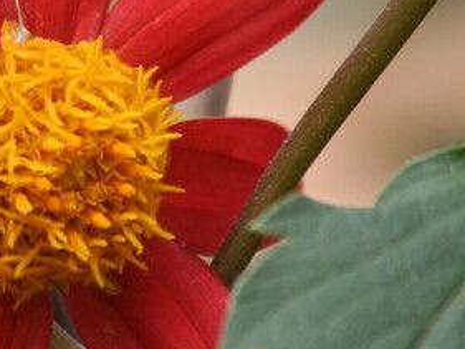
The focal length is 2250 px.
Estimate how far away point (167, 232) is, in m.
0.220
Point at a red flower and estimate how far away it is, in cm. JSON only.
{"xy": [17, 151], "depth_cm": 21.2}
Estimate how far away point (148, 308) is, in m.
0.219
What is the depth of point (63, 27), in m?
0.223
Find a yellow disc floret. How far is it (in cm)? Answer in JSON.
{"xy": [57, 166], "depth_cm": 21.3}
